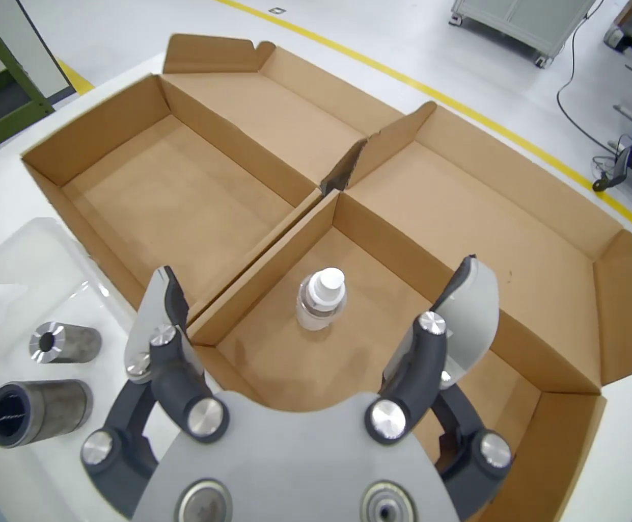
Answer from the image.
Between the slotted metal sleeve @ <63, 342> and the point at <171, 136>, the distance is 309 millimeters.
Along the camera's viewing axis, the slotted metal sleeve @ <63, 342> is 205 millimeters out.
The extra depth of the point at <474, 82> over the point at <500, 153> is 1175 millimeters.
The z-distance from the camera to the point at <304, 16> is 1690 millimeters.
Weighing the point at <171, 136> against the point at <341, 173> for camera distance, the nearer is the point at <341, 173>.
